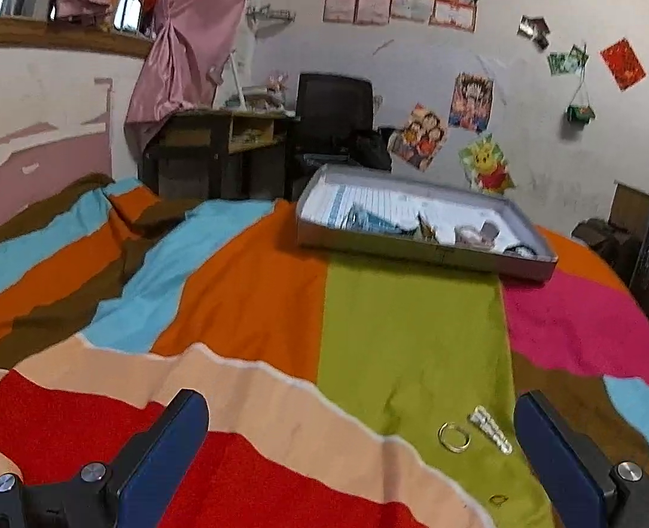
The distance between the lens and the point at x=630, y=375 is 0.33 m.
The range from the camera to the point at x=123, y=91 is 1.02 m.
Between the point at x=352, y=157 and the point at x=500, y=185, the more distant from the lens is the point at x=500, y=185.
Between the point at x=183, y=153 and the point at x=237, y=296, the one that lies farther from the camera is the point at x=183, y=153.
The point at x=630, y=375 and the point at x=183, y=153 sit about 1.33 m from each other.
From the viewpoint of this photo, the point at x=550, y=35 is 1.69 m away.
